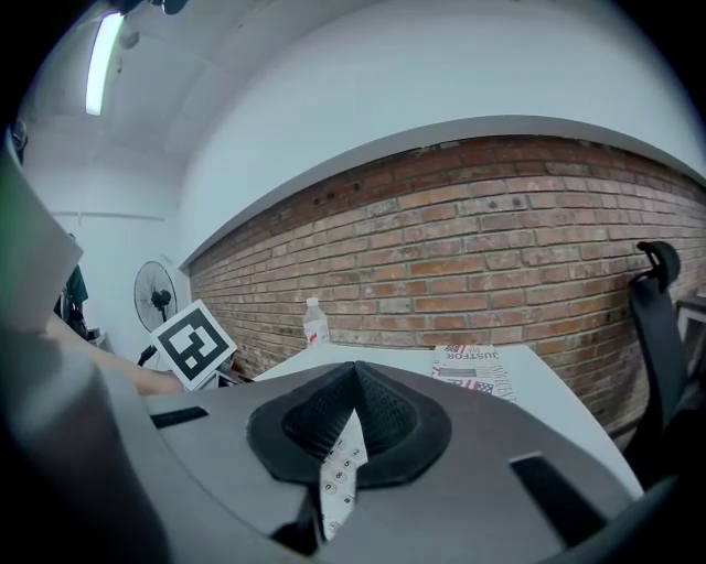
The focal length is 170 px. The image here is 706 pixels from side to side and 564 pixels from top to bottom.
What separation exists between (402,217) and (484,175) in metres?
0.317

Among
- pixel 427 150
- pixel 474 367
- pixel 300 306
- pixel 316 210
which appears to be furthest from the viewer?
pixel 300 306

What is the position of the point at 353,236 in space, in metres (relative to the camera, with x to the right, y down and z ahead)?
(-0.005, -0.170, 0.621)

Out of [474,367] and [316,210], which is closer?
[474,367]

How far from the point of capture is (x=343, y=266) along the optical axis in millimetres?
646

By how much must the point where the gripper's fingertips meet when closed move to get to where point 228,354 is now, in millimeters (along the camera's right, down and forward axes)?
(-113, 17, 23)

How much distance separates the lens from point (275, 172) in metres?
0.609

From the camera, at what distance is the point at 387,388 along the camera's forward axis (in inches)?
2.96

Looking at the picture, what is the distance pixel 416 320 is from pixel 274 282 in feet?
2.341

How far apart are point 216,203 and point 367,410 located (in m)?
1.408

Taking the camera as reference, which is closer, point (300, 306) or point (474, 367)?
point (474, 367)

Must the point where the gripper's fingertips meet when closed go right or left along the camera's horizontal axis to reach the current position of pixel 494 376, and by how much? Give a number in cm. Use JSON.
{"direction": "right", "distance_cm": 30.3}

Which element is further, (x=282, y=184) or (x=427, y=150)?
(x=282, y=184)

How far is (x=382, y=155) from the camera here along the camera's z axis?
1.616ft

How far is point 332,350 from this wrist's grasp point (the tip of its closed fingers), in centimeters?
57.0

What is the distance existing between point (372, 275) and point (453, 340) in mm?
358

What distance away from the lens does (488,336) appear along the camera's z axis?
43.5cm

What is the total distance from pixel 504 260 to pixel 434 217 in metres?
0.261

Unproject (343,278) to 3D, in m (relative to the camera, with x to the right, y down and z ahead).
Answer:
(-0.044, -0.011, 0.649)

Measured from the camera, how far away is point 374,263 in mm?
591

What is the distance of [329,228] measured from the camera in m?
0.666

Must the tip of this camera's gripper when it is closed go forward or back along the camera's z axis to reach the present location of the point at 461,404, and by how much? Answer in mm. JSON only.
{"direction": "back", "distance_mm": 51}

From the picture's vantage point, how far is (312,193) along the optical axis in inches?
27.29

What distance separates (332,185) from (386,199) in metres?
0.254

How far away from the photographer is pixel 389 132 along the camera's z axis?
1.293 feet

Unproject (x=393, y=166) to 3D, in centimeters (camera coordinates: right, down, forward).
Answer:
(14.0, -41.9, 53.4)

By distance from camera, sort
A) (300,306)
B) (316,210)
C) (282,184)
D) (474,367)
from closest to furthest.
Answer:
(474,367)
(282,184)
(316,210)
(300,306)
